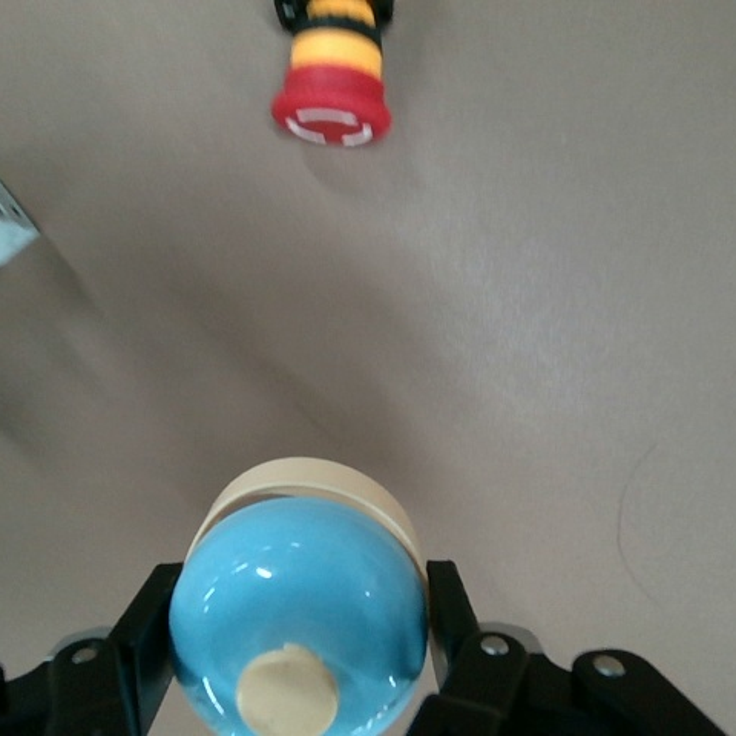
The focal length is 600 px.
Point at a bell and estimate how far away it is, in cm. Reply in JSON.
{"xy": [295, 591], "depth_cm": 11.4}
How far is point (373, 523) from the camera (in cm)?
12.9
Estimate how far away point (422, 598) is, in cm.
13.1
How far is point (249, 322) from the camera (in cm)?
21.6
